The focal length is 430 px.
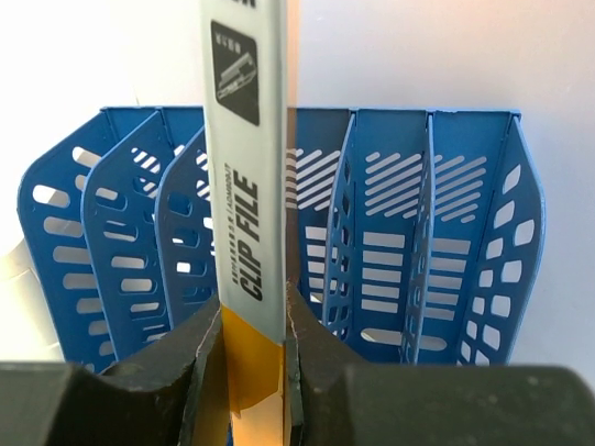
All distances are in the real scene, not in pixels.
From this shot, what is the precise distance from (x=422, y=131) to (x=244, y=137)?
0.25 metres

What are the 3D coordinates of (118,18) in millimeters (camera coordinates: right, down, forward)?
(-276, -316, 661)

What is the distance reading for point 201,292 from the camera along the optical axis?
0.32m

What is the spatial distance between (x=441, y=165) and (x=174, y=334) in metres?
0.27

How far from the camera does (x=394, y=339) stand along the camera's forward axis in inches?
17.52

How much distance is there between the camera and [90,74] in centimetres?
69.3

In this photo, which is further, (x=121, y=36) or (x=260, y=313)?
(x=121, y=36)

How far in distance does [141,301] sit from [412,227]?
22.7 cm

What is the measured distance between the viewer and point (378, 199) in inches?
13.79

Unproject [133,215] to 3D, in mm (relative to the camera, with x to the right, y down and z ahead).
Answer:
(-122, -5, 316)

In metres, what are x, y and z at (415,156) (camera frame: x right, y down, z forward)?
(0.085, -0.048, 0.320)

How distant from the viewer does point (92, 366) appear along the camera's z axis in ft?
1.17

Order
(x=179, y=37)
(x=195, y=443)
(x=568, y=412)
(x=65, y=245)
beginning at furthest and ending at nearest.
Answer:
(x=179, y=37)
(x=65, y=245)
(x=195, y=443)
(x=568, y=412)

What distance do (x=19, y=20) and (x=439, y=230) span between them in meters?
0.64

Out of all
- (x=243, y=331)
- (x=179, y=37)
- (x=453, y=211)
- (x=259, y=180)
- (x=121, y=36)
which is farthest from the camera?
(x=121, y=36)

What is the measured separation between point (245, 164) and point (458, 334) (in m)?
0.38

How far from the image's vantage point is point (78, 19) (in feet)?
2.14

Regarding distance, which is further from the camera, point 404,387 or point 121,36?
point 121,36

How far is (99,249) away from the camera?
0.28m

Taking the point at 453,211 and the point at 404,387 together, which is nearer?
the point at 404,387

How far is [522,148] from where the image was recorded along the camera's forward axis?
25.2cm

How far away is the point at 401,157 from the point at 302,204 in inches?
3.53

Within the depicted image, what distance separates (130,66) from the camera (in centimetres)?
71.1
